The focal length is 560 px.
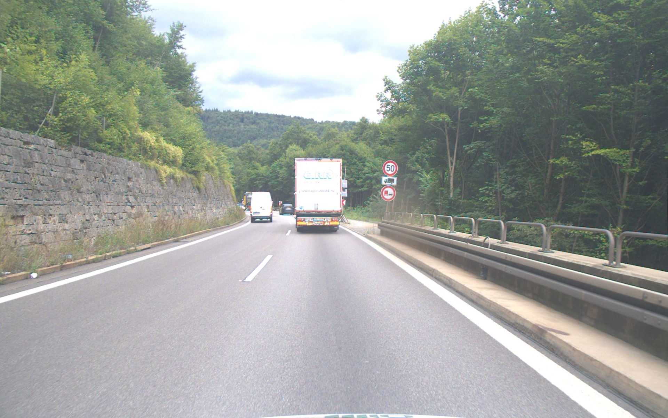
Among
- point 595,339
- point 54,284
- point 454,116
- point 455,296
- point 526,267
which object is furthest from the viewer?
point 454,116

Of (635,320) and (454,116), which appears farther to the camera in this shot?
(454,116)

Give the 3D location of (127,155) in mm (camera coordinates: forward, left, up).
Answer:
(23056, 8705, 1970)

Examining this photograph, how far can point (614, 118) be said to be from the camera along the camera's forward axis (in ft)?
65.8

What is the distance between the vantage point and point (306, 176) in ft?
97.4

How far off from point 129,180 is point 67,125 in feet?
16.6

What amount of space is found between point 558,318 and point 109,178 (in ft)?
56.6

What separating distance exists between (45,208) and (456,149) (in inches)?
900

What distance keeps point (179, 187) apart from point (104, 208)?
41.0ft

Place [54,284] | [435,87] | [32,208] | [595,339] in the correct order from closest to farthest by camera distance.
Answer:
[595,339], [54,284], [32,208], [435,87]

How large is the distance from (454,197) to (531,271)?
21469 mm

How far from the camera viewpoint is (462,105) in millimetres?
29156

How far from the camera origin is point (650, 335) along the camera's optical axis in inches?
219

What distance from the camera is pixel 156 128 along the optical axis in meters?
33.1

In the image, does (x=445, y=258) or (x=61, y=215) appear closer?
(x=445, y=258)

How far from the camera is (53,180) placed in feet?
51.6

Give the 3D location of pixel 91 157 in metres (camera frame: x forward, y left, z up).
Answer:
(19.02, 8.40, 1.55)

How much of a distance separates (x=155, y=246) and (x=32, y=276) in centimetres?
918

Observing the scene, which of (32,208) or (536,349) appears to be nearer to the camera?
(536,349)

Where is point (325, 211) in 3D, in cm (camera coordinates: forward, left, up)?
(2978, 76, -28)

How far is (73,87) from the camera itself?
18.5 metres

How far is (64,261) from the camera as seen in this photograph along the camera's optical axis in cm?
1317

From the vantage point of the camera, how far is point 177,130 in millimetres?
37408
